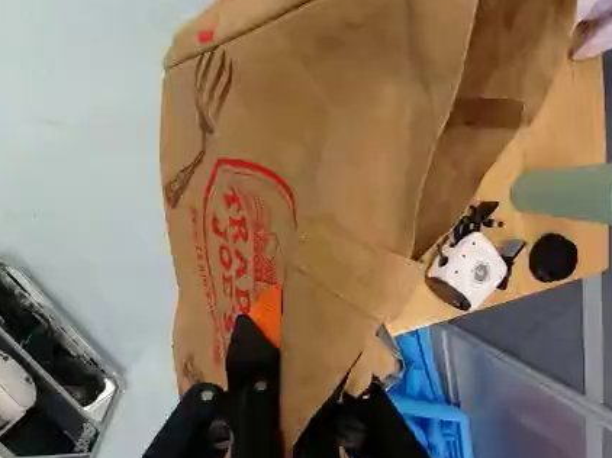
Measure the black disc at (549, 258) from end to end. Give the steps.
Real size ≈ 8.8 cm
Opposite edges: (528, 258), (577, 258)
Size in pixels = 577 - 528 = 49 px
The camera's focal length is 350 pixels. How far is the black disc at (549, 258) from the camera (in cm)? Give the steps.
Depth = focal length · real size / size in pixels = 350 · 8.8 / 49 = 62.9 cm
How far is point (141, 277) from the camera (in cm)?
116.2
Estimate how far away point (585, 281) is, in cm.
78.5
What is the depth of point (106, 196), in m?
1.097
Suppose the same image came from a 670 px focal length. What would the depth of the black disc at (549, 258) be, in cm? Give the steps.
Depth = focal length · real size / size in pixels = 670 · 8.8 / 49 = 120.3 cm
